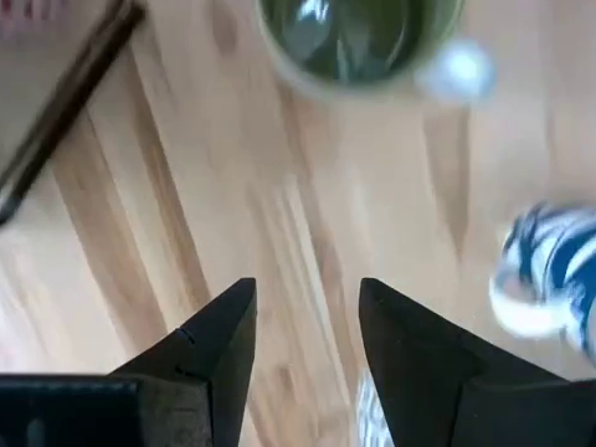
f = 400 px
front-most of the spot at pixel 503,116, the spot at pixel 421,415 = the spot at pixel 421,415
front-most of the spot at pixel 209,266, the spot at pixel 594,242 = the spot at pixel 594,242
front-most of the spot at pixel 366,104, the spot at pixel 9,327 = the spot at pixel 366,104
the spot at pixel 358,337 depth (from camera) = 0.32 m
